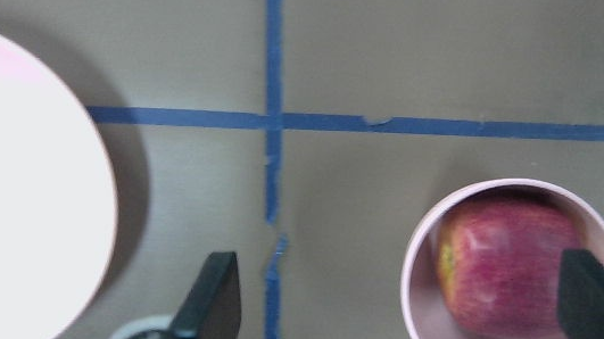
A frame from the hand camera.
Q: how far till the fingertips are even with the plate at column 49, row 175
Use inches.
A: 5.6 in.
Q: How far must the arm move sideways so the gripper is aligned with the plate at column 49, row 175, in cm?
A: Maybe 19.2 cm to the left.
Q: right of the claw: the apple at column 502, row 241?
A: Yes.
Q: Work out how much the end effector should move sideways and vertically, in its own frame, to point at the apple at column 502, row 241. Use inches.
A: You'd move 2.3 in to the right and 1.4 in down.
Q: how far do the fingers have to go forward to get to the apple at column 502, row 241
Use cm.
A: Close to 10.6 cm.
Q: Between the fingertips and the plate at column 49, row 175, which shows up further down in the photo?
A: In the photo, the fingertips appear further down.
